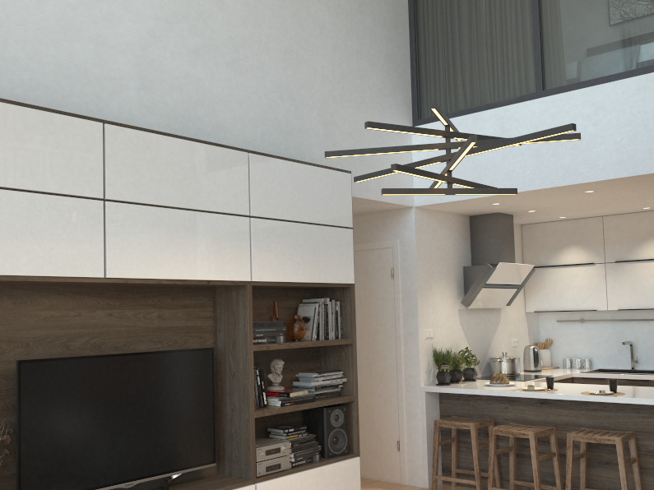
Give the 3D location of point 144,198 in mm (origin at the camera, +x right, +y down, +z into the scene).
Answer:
(-952, -242, 3784)

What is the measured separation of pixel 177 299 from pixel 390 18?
3.36 metres

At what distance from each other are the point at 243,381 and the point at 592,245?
4547 millimetres

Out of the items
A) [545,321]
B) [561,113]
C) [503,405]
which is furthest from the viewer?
[545,321]

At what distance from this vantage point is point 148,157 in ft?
12.6

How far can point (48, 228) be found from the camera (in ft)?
11.0

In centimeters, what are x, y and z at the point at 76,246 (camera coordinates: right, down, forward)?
(-120, 1, 346)

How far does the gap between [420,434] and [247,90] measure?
3.23 meters

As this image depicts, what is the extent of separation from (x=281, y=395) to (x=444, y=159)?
2082mm

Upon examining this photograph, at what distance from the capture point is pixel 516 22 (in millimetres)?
5910

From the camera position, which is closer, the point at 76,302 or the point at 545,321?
the point at 76,302

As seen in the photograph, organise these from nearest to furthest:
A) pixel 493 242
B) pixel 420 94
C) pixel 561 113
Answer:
pixel 561 113 < pixel 420 94 < pixel 493 242

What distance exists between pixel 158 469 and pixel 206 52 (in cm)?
258

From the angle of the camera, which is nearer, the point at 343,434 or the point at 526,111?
the point at 343,434

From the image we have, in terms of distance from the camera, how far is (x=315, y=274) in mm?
4773

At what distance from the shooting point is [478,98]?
609 centimetres

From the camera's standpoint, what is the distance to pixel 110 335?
3.93m

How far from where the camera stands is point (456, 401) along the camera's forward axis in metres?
6.25

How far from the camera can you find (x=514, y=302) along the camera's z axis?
7696 mm

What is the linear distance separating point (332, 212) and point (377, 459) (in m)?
2.65

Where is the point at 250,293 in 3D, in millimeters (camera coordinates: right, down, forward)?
(-457, 292, 4333)

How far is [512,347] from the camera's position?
7.59 metres

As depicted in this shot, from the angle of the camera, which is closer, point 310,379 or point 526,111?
point 310,379
